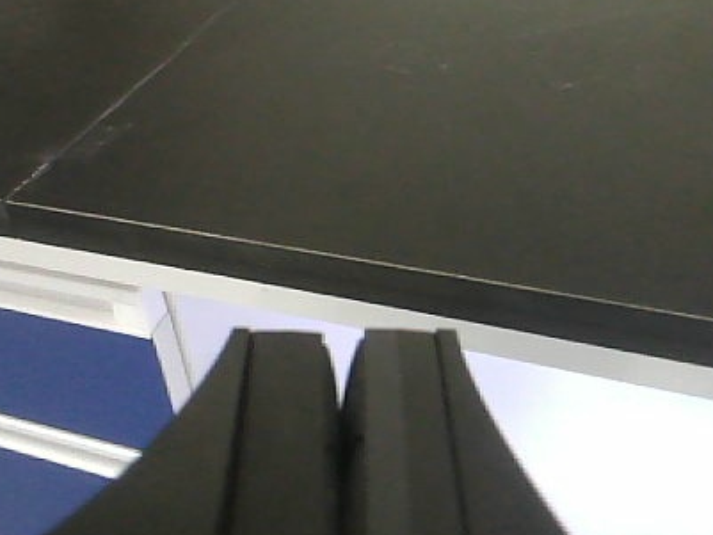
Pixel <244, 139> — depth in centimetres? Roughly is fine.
Roughly 45 cm.
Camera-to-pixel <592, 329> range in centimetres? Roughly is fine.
About 34 cm.
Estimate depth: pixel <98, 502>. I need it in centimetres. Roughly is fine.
The camera is 8 cm from pixel <98, 502>.
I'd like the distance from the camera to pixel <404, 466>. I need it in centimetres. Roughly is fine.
Looks like 9 cm.
